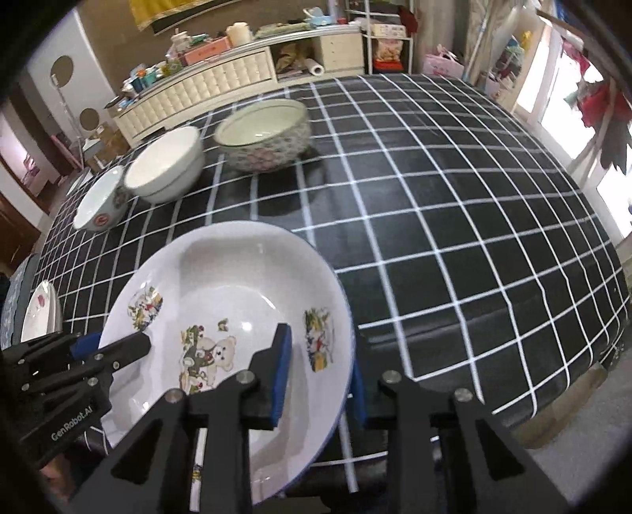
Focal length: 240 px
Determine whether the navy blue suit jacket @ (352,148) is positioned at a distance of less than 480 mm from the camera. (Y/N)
Navy blue suit jacket not found
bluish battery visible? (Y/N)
N
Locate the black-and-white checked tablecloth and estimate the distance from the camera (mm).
(454,222), 193 mm
